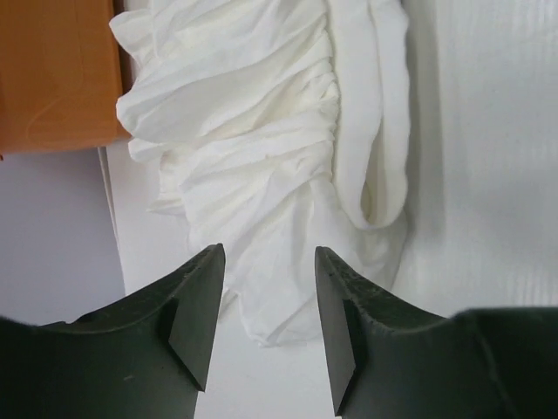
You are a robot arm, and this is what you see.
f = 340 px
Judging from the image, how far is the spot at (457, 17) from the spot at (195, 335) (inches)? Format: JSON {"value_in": 7.1}
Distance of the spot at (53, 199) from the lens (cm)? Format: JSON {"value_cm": 60.3}
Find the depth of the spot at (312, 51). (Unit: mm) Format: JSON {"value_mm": 214}
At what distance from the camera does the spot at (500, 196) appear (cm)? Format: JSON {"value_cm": 15.9}
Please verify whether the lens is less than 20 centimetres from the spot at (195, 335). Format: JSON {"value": true}
